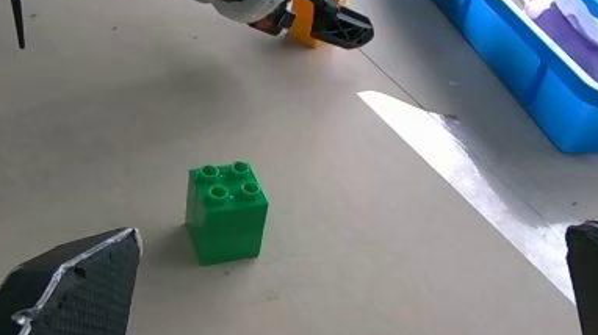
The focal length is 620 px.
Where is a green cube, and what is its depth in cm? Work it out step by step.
Location: (226, 199)
Edge pixels: (219, 166), (234, 259)
Span in the image = sqrt((234 - 219)^2 + (259 - 166)^2) = 94 px
Physical span: about 4.5 cm
Distance = focal length * physical span / span in the image = 620 * 4.5 / 94 = 29.7 cm
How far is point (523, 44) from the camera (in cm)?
45.0
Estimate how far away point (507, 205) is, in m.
0.374
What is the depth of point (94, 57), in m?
0.411
